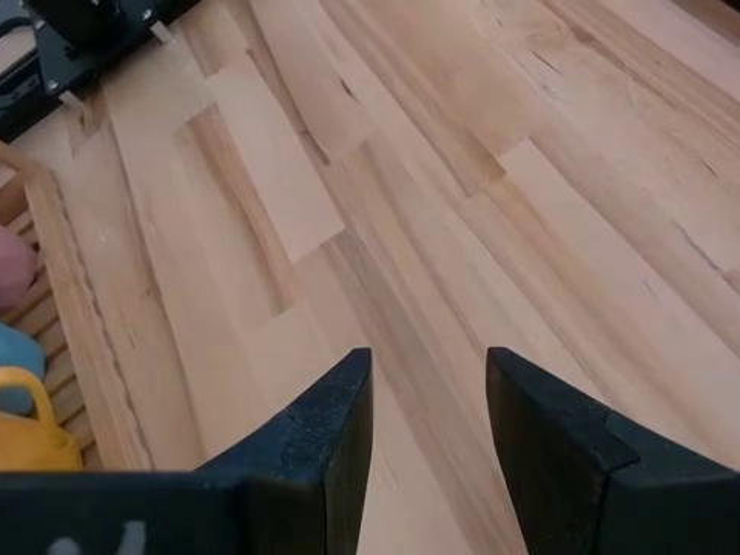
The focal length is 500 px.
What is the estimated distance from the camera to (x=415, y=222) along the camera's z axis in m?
0.297

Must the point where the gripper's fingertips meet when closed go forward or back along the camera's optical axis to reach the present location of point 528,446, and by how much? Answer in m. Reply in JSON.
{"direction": "back", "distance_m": 0.027}

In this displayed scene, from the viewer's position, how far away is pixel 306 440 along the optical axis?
2.62 inches

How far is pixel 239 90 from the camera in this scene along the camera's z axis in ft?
1.314

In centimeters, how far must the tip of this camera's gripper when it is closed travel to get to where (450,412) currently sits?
15.0

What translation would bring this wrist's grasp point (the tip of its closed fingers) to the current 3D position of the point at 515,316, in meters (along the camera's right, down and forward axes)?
(0.060, 0.001, 0.146)

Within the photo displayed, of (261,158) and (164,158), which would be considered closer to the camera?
(261,158)

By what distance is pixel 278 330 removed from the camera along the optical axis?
11.96 inches

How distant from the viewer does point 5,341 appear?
326 mm

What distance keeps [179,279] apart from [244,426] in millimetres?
118

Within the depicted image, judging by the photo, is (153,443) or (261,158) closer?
(153,443)

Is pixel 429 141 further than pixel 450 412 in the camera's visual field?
Yes

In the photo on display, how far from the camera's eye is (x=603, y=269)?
0.247 m

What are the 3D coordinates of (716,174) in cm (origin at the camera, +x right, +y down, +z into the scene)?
(17.4, -5.1, 24.4)

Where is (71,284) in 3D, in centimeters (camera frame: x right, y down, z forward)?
(-21.9, 0.5, 37.8)

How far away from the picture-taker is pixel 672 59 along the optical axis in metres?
0.276

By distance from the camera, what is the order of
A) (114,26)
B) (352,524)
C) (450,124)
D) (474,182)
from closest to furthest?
(352,524)
(474,182)
(450,124)
(114,26)

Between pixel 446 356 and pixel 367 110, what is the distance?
7.14 inches

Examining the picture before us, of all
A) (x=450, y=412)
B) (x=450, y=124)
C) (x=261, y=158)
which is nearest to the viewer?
(x=450, y=412)

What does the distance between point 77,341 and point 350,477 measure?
0.336m

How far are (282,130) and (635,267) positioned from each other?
251 millimetres

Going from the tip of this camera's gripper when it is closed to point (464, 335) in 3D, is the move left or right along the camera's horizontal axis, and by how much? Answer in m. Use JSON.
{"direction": "right", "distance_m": 0.035}

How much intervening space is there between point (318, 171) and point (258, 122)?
0.254ft

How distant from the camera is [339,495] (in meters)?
0.070

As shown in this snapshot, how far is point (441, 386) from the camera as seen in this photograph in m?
0.255

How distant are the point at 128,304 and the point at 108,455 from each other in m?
0.105

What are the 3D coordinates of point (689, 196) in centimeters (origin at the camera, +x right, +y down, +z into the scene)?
(16.0, -4.1, 24.5)
